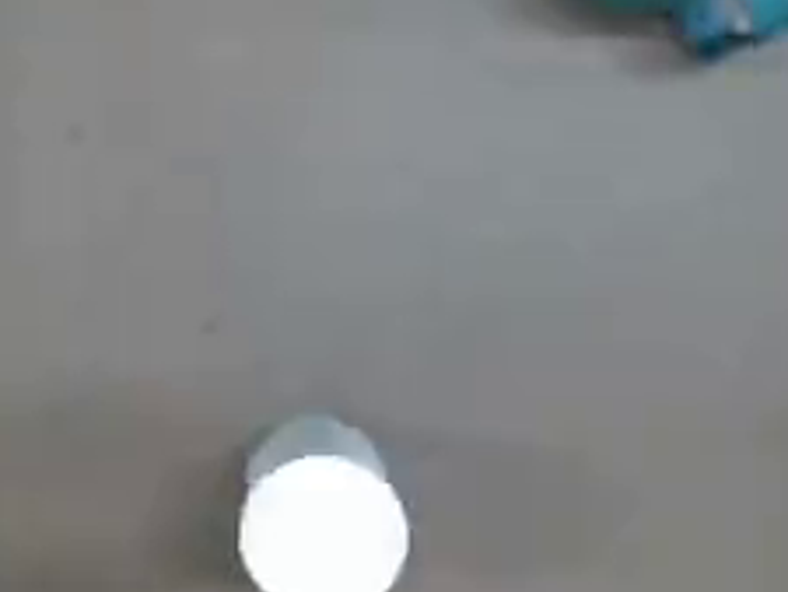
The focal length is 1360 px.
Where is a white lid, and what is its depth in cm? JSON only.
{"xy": [320, 527], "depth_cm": 47.9}
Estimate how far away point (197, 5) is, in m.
0.58
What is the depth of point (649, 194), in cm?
58.3
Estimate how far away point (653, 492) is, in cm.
59.0
